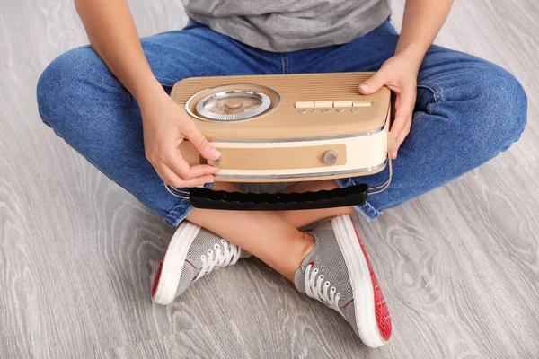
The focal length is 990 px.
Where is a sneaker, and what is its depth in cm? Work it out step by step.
Pixel: (345, 280)
Endpoints: (317, 226), (380, 345)
Span in the image = sqrt((380 - 317)^2 + (345 - 226)^2) = 135 px
Real span ≈ 19.2 cm
Depth = focal length * real span / span in the image = 990 * 19.2 / 135 = 140.8 cm
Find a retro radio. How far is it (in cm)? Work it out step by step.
Pixel: (287, 135)
Endpoints: (181, 143), (392, 139)
Span in the image = sqrt((392 - 181)^2 + (143 - 139)^2) = 211 px
Real span ≈ 27.3 cm
Depth = focal length * real span / span in the image = 990 * 27.3 / 211 = 128.1 cm
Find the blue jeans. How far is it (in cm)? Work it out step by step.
Pixel: (421, 165)
Endpoints: (40, 104), (525, 115)
Span in the image = sqrt((525 - 40)^2 + (115 - 104)^2) = 485 px
Real span ≈ 69.4 cm
Depth = focal length * real span / span in the image = 990 * 69.4 / 485 = 141.7 cm
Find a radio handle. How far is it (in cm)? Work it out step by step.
Pixel: (277, 198)
Endpoints: (190, 200), (366, 195)
Span in the image = sqrt((366 - 190)^2 + (200 - 195)^2) = 176 px
Real span ≈ 23.7 cm
Depth = focal length * real span / span in the image = 990 * 23.7 / 176 = 133.3 cm
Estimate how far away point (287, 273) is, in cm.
145.2
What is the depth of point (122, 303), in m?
1.456
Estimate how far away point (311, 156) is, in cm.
127.0
